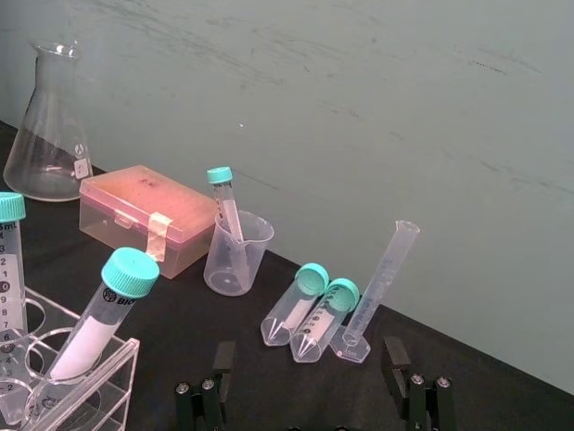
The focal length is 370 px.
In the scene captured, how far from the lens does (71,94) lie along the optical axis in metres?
0.364

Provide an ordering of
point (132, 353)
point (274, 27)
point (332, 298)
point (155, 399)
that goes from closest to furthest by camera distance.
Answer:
point (132, 353) → point (155, 399) → point (332, 298) → point (274, 27)

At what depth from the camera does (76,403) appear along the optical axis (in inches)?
5.72

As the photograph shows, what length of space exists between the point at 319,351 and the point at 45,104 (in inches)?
13.69

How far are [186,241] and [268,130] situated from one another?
376 millimetres

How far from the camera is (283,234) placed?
2.333 ft

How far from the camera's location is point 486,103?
528mm

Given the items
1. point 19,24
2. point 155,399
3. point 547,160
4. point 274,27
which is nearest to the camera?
point 155,399

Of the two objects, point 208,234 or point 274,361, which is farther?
point 208,234

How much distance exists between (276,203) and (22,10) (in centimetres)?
67.6

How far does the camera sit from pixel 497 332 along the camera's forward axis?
623mm

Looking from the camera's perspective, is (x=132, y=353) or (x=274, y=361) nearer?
(x=132, y=353)

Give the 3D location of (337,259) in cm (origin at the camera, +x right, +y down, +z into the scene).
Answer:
(9.4, 8.4, 68.8)

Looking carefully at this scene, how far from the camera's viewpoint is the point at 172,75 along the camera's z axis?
2.270ft

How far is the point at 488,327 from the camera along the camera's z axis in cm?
62.7

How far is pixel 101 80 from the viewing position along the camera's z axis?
75.4 cm

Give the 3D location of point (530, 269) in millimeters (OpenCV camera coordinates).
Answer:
(389, 86, 574)

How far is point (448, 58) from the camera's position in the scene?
52.8 centimetres

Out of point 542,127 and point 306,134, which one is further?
point 306,134

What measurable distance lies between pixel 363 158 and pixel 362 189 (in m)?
0.054

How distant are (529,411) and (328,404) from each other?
0.211 meters

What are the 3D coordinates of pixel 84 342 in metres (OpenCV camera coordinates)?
(-0.091, 0.057, 0.162)

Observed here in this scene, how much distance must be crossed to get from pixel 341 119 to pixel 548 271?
0.407 m
